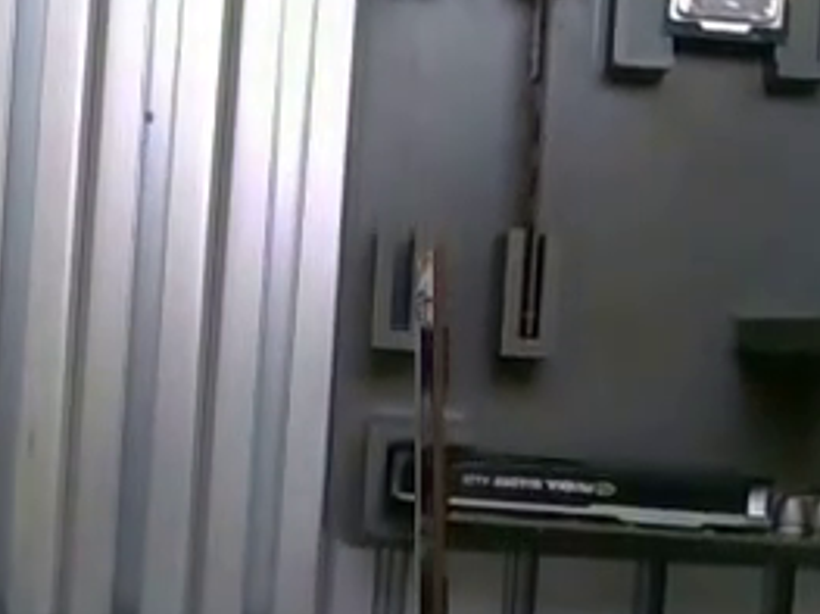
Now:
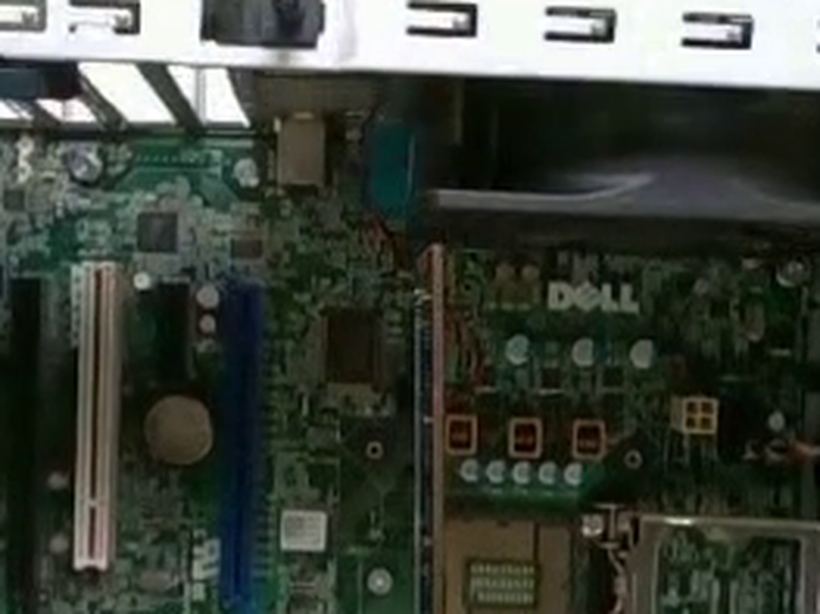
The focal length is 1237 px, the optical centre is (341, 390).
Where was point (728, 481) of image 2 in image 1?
out of view
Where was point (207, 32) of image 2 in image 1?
out of view
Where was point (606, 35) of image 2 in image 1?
out of view
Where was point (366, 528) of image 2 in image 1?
out of view
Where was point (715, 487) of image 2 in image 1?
out of view
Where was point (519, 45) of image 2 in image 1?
out of view
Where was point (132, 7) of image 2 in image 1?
out of view
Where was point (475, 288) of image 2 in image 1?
out of view
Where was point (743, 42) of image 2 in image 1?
out of view
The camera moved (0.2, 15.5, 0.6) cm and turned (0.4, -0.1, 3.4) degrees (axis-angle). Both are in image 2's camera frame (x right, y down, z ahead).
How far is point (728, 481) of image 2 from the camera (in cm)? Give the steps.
In image 1: out of view, so can't triangulate
Depth ≈ 35.7 cm
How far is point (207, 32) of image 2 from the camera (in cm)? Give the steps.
In image 1: out of view, so can't triangulate
Depth ≈ 19.7 cm
